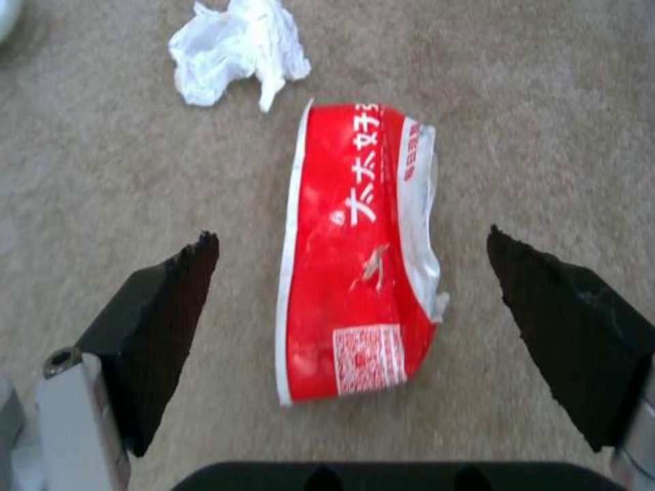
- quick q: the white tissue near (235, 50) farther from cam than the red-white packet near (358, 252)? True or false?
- True.
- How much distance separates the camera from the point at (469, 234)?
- 243 millimetres.
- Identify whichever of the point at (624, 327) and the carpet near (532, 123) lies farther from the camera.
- The carpet near (532, 123).
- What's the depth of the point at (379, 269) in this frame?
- 197 millimetres.
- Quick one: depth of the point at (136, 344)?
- 72 millimetres.
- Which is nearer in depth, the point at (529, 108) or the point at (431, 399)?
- The point at (431, 399).
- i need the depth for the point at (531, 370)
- 212 millimetres.
